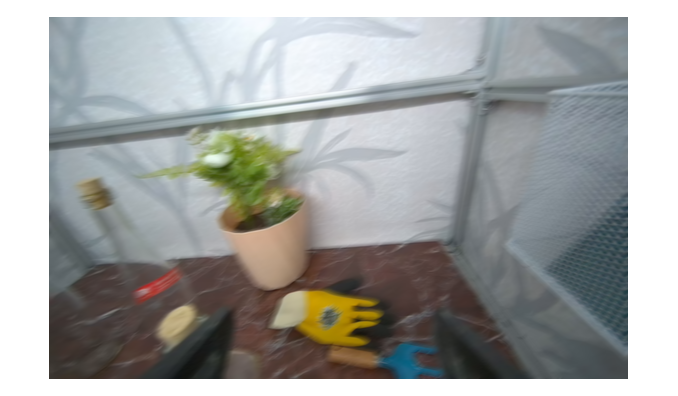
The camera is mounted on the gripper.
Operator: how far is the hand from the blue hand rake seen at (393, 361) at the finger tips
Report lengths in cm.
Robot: 33.2 cm
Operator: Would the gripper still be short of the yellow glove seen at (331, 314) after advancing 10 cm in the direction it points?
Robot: yep
